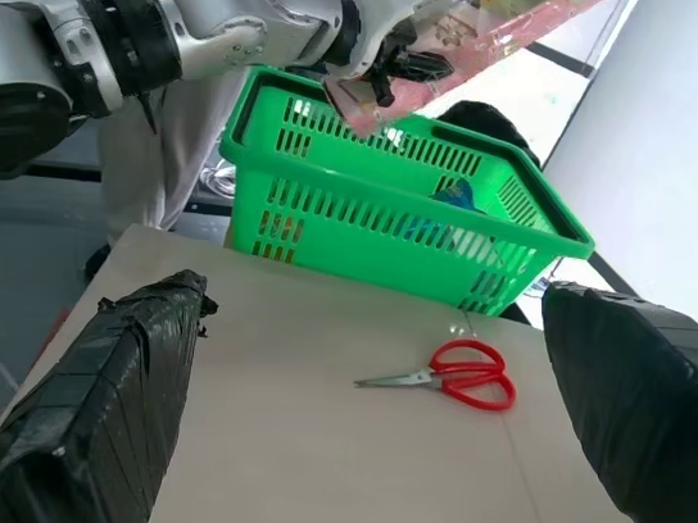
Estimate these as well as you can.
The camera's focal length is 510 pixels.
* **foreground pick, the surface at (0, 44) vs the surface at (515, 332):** the surface at (0, 44)
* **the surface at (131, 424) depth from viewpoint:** 2.6in
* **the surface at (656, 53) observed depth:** 40.5in
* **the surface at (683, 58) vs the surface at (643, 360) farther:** the surface at (683, 58)
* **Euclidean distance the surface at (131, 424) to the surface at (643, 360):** 2.8in
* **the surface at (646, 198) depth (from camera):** 38.3in
